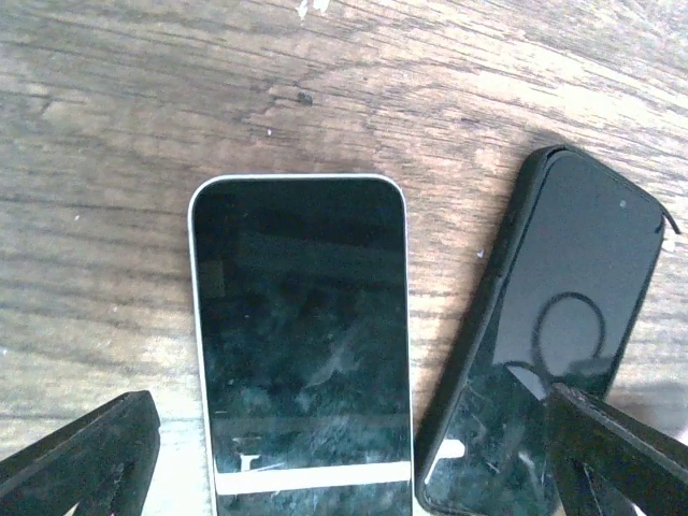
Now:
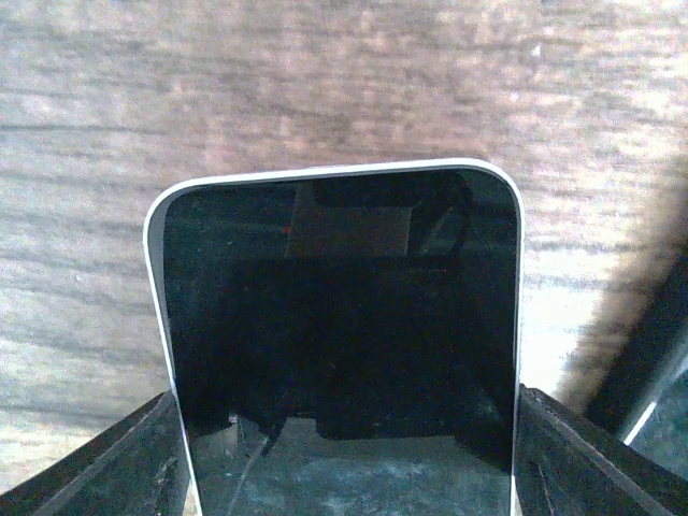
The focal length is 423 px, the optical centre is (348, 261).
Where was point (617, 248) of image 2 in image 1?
[444, 294]
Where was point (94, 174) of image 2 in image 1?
[143, 240]
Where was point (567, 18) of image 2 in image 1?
[413, 177]
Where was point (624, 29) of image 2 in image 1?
[439, 185]
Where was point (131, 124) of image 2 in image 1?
[175, 210]
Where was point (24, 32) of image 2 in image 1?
[116, 153]
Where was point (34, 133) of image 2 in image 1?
[106, 212]
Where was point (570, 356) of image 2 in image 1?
[424, 358]
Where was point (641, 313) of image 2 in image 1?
[458, 331]
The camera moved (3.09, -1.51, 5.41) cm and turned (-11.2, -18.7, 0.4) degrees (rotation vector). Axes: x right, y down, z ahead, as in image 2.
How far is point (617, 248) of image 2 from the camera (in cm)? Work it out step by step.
In image 1: (444, 294)
Lens distortion: small
With the camera's turn undone = (444, 294) rotated by (11.2, 18.7, -0.4) degrees = (608, 208)
Parallax in y = 208 - 248 = -40 px
Pixels from centre = 208 - 261 = -53 px
Depth = (focal length * move down - pixels from centre * move ahead) / parallax = (423 * (-1.51) - (-53) * 5.41) / (-40) = (-638.73 - (-286.73)) / (-40) = -352 / (-40) = 8.8 cm
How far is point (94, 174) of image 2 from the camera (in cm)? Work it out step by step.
In image 1: (143, 240)
Lens distortion: small
With the camera's turn undone = (143, 240) rotated by (11.2, 18.7, -0.4) degrees = (292, 161)
Parallax in x = 292 - 94 = 198 px
Pixels from centre = 292 - 348 = -56 px
Depth = (focal length * move right - pixels from centre * move ahead) / parallax = (423 * 3.09 - (-56) * 5.41) / 198 = (1307.07 - (-302.96)) / 198 = 1610.03 / 198 = 8.1 cm
